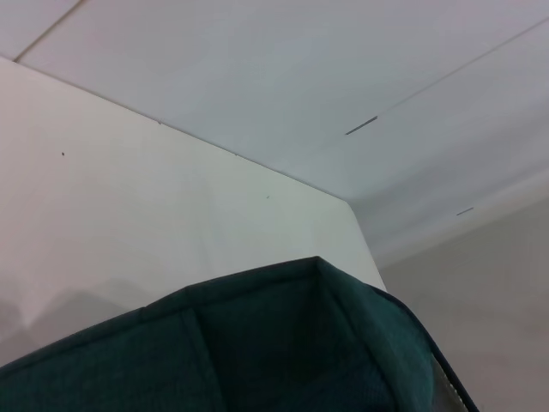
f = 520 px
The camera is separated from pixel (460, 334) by 59.4 inches.
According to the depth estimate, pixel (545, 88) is 27.7 inches from the camera.
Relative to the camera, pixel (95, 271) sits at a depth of 13.7 inches.
